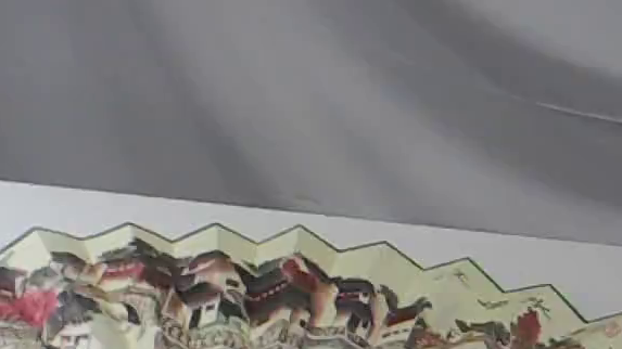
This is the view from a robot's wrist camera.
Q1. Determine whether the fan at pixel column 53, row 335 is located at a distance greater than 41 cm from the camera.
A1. Yes

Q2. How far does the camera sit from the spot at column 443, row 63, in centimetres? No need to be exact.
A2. About 142 cm

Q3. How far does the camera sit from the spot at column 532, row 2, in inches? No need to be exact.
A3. About 55 in

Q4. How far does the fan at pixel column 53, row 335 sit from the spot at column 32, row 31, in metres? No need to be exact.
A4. About 0.99 m

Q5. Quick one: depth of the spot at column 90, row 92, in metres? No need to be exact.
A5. About 1.45 m

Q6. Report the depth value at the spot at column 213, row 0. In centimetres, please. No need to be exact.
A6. About 140 cm

